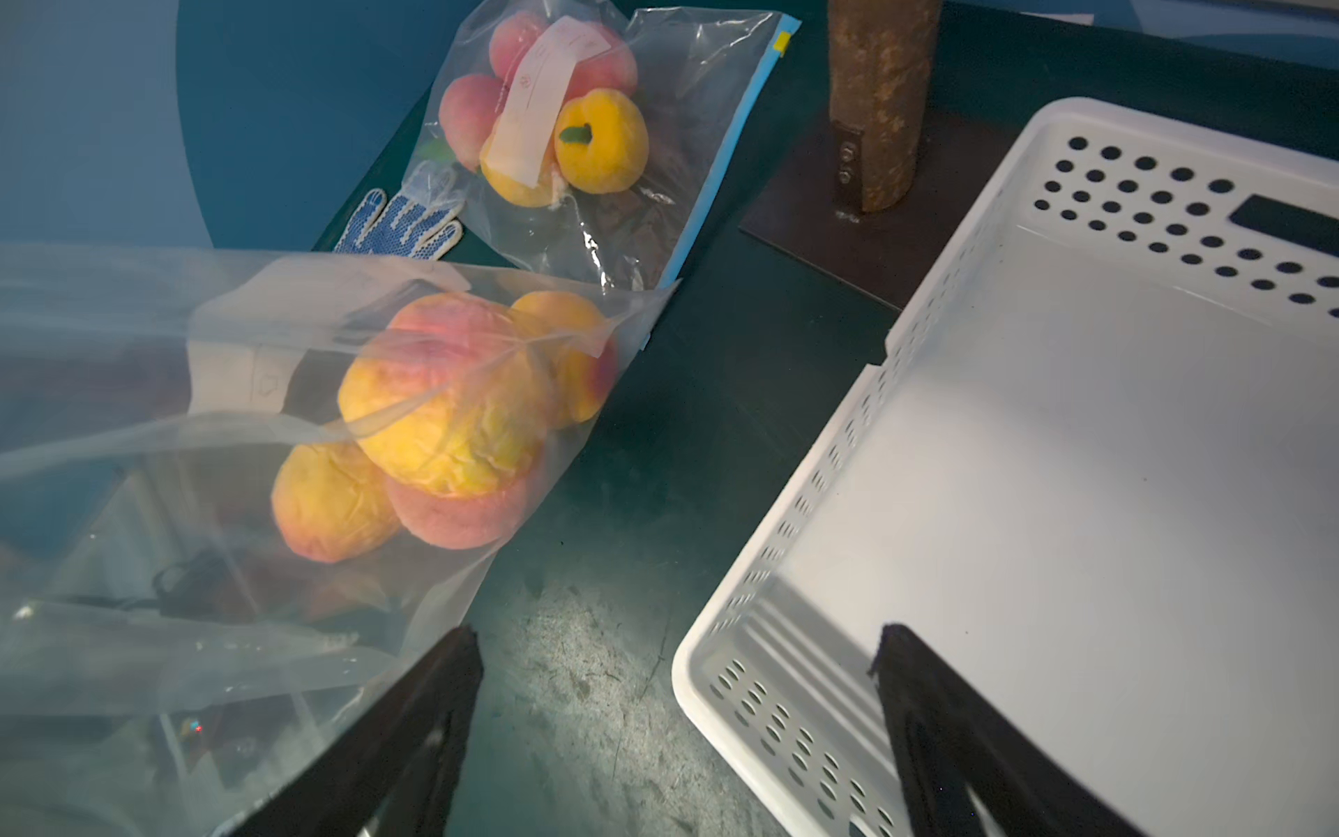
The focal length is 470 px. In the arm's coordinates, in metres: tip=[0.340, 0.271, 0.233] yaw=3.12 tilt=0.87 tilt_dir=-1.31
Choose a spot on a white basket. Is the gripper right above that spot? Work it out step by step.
White basket: at (1062, 489)
Going straight down, the gripper lands at: (782, 613)
Gap right in the image ≈ 0.156 m
Gap up in the image ≈ 0.061 m
Image right, in the arm's axes = (cos(yaw), sin(yaw)) = (cos(3.12), sin(3.12)) = (-1.000, 0.022)
Image up, in the arm's axes = (-sin(yaw), cos(yaw)) = (-0.022, -1.000)
Move = gap right × image right + gap up × image up = 0.156 × (-1.000, 0.022) + 0.061 × (-0.022, -1.000) = (-0.157, -0.058) m
Target = tip + move = (0.340, 0.271) + (-0.157, -0.058) = (0.183, 0.213) m
Distance to move = √((-0.157)² + (-0.058)²) = 0.167 m
Lined up (within 0.02 m)? 0.167 ≥ 0.02, so no
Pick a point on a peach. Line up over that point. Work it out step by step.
Peach: at (448, 388)
Going straight down, the gripper lands at: (782, 613)
Gap right in the image ≈ -0.108 m
Gap up in the image ≈ 0.084 m
Image right, in the arm's axes = (cos(yaw), sin(yaw)) = (cos(3.12), sin(3.12)) = (-1.000, 0.022)
Image up, in the arm's axes = (-sin(yaw), cos(yaw)) = (-0.022, -1.000)
Move = gap right × image right + gap up × image up = -0.108 × (-1.000, 0.022) + 0.084 × (-0.022, -1.000) = (0.106, -0.086) m
Target = tip + move = (0.340, 0.271) + (0.106, -0.086) = (0.446, 0.185) m
Distance to move = √(0.106² + (-0.086)²) = 0.136 m
Lined up to begin with (within 0.02 m)? 0.136 ≥ 0.02, so no
